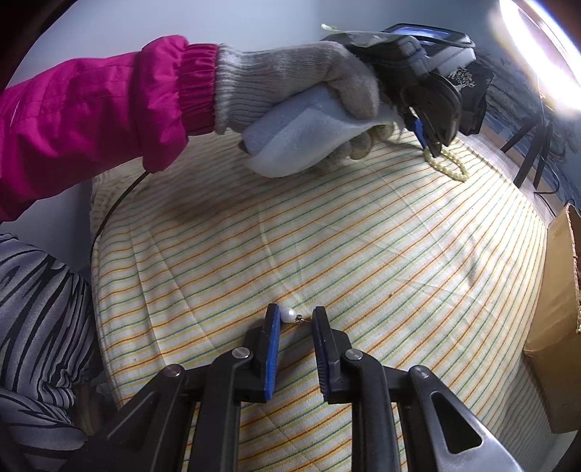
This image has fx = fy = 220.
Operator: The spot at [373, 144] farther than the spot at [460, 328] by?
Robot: Just about 3.8 cm.
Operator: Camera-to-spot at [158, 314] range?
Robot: Looks like 12.6 cm.
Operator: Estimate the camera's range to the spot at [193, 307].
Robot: 12.9 cm.
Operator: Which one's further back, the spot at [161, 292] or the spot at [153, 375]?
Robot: The spot at [161, 292] is the farther one.
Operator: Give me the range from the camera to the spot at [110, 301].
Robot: It's 12.5 cm away.
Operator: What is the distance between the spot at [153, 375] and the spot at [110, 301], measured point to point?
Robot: I get 6.7 cm.
